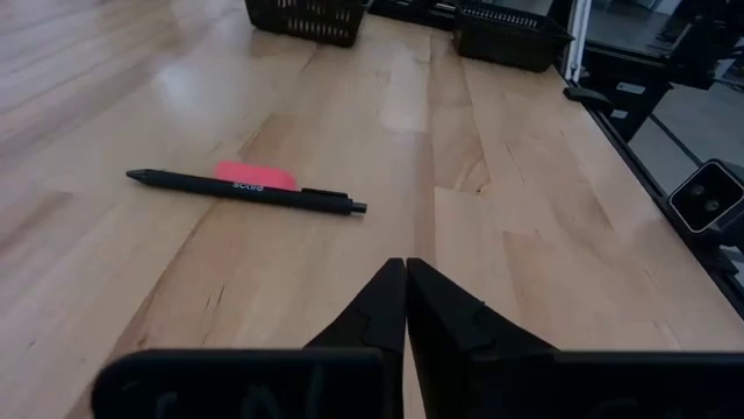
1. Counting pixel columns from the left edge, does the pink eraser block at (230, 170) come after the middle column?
no
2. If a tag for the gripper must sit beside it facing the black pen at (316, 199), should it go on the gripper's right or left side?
left
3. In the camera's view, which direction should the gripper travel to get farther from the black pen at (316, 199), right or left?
right
